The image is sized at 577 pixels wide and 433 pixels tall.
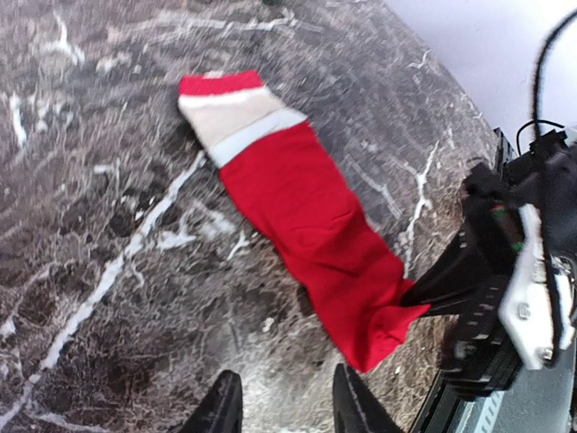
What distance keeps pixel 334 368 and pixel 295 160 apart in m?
0.131

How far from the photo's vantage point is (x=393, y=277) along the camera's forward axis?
0.673ft

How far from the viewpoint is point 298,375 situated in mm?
155

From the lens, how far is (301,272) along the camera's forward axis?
6.99 inches

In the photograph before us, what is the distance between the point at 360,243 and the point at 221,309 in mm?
103

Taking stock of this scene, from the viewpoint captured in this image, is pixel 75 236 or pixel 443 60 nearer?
pixel 75 236

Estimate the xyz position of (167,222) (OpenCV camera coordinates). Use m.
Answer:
(-0.059, 0.002, 0.153)

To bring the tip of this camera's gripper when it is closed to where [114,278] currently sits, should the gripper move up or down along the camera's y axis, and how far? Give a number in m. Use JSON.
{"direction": "up", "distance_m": 0.023}

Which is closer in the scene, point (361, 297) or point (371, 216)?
point (361, 297)

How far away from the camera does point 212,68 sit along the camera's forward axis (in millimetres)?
210

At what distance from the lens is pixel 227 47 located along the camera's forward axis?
0.747ft

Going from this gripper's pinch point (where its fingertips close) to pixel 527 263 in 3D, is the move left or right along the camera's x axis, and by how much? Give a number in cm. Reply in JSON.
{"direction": "right", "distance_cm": 9.7}

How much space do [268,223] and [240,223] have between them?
16 millimetres

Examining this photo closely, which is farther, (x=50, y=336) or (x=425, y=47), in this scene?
(x=425, y=47)

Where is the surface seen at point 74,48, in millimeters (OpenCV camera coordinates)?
(-143, -117, 159)

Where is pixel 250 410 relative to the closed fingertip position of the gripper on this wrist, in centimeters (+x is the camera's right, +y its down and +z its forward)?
(-1.8, 4.5, 4.5)

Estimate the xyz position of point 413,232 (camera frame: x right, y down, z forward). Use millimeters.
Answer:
(113, 12, 249)

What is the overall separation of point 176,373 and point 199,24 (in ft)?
0.845

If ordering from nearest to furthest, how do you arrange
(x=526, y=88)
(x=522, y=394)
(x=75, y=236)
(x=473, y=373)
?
(x=473, y=373), (x=75, y=236), (x=522, y=394), (x=526, y=88)

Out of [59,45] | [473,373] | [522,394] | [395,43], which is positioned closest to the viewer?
[473,373]

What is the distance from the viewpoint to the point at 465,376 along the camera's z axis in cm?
9.1

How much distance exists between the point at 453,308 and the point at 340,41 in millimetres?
317

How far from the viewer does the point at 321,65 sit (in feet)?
0.925

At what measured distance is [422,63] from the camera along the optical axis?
1.489 feet

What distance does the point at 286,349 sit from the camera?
158 millimetres

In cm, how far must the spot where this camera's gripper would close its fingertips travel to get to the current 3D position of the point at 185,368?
6.5

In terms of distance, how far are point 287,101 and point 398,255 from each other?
15.0 cm
